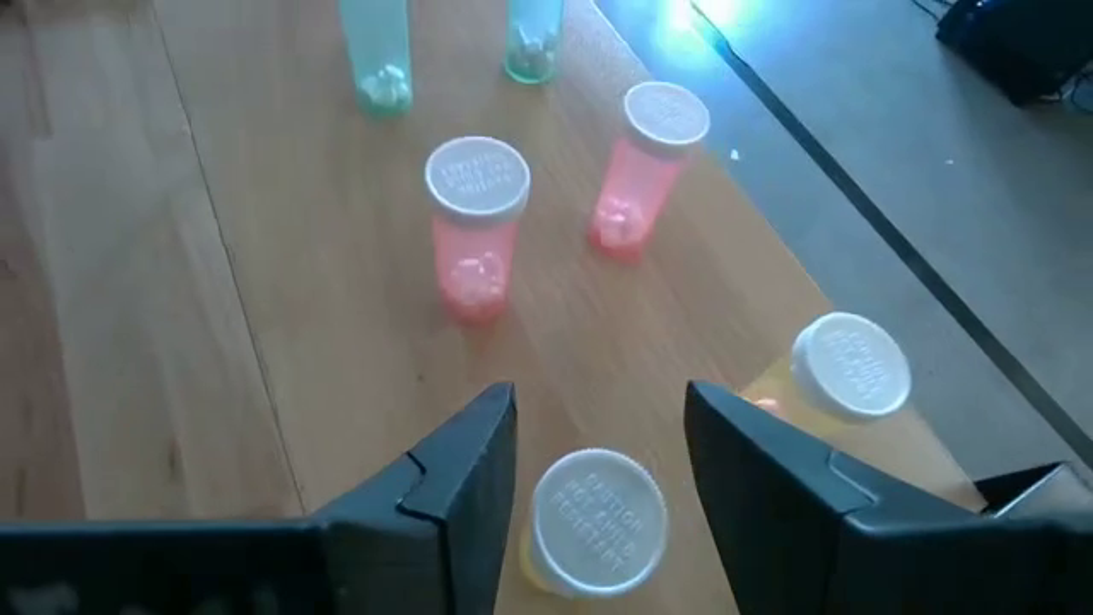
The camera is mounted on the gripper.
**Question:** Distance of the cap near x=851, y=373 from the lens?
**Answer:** Looks like 12.9 cm.

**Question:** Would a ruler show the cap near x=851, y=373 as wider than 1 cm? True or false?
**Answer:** True.

